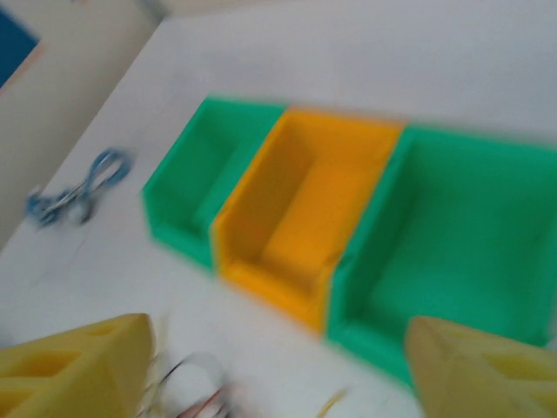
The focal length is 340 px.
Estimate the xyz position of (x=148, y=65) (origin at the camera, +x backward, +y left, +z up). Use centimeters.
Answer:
(-68.3, 25.8, 28.8)

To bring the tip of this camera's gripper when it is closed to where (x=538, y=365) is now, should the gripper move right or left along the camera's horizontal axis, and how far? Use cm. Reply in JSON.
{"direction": "right", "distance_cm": 5.0}

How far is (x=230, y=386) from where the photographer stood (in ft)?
1.042

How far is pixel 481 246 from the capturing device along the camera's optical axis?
0.278 metres

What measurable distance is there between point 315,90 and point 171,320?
0.333m

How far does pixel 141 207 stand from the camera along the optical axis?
1.605 feet

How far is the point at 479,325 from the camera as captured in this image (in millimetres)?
254

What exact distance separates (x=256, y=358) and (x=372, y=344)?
4.90 inches

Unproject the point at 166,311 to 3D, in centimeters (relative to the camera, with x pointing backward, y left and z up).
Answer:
(-38.7, 12.5, -11.6)

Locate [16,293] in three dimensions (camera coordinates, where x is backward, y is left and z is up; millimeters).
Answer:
(-523, 402, -131)

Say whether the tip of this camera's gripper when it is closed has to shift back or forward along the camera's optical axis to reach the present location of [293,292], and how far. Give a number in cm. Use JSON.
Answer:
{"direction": "forward", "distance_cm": 19.1}

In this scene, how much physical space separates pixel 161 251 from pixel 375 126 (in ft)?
0.982

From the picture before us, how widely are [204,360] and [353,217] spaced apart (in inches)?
8.35

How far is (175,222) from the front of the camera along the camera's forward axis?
41.5 centimetres

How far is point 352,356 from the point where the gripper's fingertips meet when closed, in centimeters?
19.2

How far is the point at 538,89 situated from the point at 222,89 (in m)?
0.405

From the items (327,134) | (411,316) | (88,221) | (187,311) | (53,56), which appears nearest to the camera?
(411,316)

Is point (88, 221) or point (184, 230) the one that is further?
point (88, 221)

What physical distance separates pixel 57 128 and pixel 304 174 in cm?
58.3

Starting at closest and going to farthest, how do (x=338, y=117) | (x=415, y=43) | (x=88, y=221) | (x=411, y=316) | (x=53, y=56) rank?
(x=411, y=316) < (x=338, y=117) < (x=415, y=43) < (x=88, y=221) < (x=53, y=56)

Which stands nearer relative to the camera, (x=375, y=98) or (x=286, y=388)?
(x=286, y=388)

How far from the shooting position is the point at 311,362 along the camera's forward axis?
0.976ft

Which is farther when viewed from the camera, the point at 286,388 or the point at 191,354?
the point at 191,354

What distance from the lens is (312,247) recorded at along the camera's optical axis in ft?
1.122

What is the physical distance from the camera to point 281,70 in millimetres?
497

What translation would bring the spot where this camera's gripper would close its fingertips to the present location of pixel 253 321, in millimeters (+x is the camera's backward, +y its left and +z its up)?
(-243, 24, -78)

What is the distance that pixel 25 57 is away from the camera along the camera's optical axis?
0.623 meters
